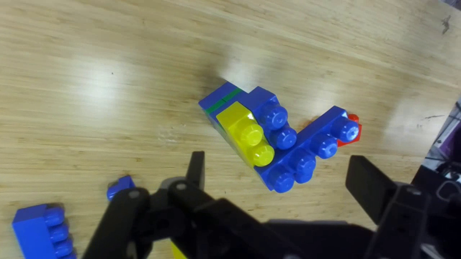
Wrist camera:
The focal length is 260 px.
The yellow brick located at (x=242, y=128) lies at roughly 27 centimetres from the camera.
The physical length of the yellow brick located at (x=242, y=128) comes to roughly 8 centimetres.
